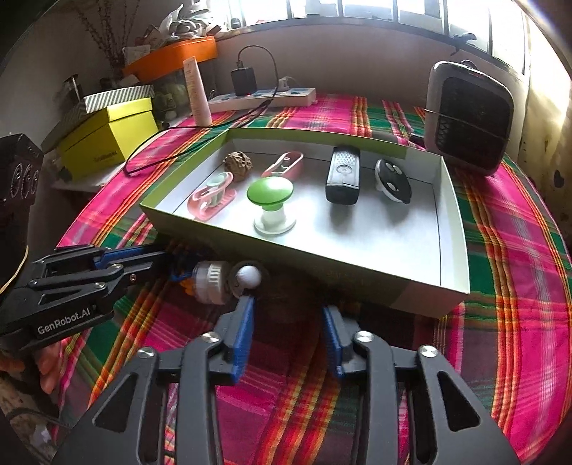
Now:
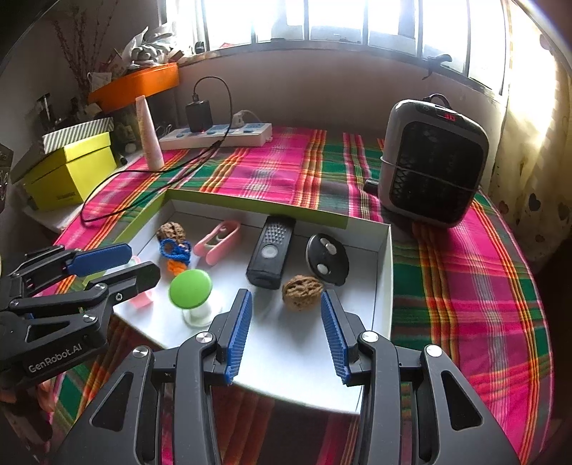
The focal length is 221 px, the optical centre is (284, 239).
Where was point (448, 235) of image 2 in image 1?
[487, 182]
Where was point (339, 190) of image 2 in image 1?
[389, 138]
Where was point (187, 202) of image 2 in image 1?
[249, 141]
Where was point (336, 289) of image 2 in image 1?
[403, 206]
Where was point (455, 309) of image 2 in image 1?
[502, 238]
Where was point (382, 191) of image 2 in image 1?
[428, 137]
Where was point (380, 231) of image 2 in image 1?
[435, 162]
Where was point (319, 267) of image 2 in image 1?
[388, 184]
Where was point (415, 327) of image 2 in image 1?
[473, 245]
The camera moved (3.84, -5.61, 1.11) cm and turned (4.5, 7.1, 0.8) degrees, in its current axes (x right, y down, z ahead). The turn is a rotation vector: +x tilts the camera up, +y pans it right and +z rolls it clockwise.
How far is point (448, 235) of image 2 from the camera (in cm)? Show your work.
Match in image 1: (487, 182)
Lens distortion: too large to triangulate
Estimated depth ≈ 21.1 cm
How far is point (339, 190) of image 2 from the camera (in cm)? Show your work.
Match in image 1: (389, 138)
Lens distortion: too large to triangulate
Estimated depth ≈ 26.2 cm
